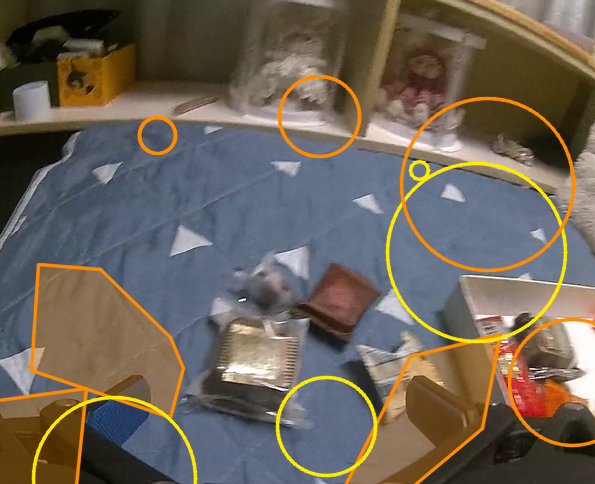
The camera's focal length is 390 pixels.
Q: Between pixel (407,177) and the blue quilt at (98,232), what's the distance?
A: Roughly 16.3 inches
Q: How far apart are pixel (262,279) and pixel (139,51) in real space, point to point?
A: Roughly 26.6 inches
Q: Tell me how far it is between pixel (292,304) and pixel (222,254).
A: Roughly 3.2 inches
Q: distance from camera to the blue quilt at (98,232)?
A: Roughly 13.1 inches
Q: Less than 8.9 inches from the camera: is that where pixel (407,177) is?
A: No
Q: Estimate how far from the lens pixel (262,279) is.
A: Roughly 12.0 inches
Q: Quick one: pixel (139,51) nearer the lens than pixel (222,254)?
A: No
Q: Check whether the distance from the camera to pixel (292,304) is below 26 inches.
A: Yes
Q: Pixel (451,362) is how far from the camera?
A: Roughly 12.7 inches
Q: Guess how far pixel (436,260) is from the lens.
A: Roughly 16.5 inches
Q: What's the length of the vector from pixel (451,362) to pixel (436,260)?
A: Roughly 5.2 inches
